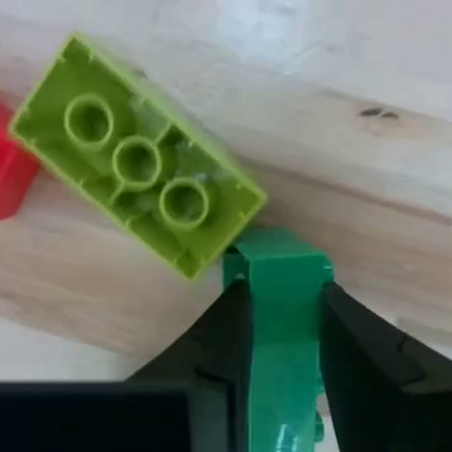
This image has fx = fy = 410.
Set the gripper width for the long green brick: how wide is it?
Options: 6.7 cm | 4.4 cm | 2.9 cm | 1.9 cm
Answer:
2.9 cm
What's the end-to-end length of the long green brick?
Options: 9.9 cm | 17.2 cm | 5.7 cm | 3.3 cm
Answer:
5.7 cm
